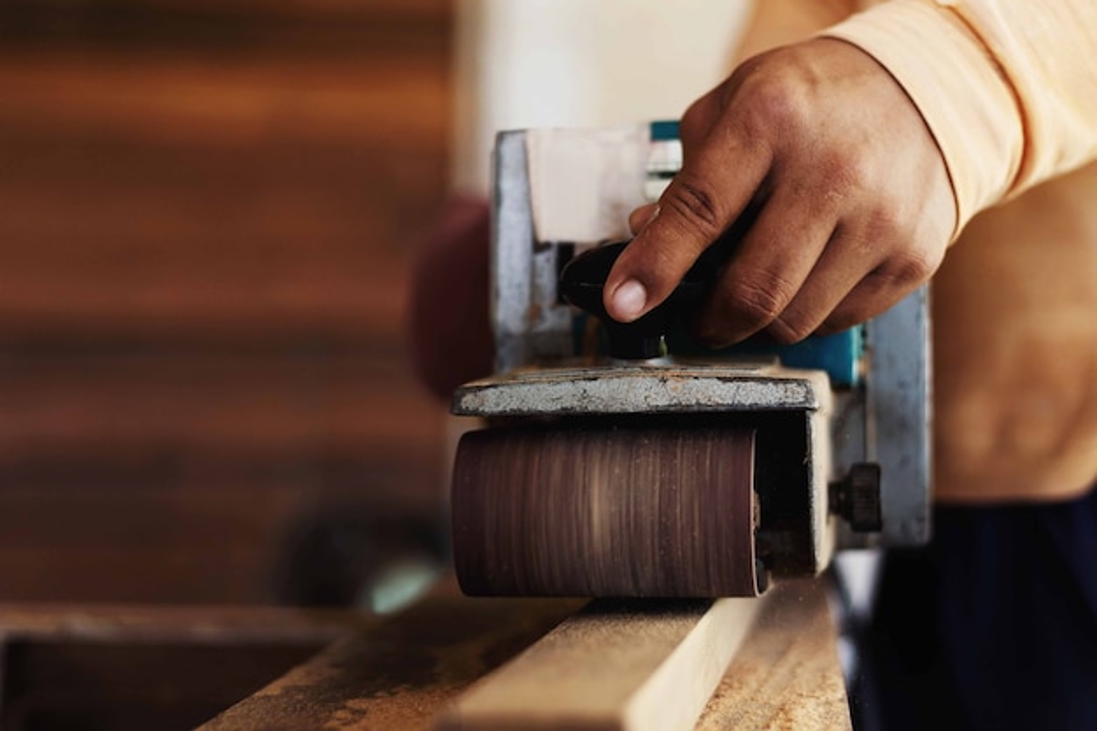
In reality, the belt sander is 17.2 cm wide.
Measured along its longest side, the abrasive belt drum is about 10.1 cm.
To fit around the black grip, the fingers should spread 4.7 cm.
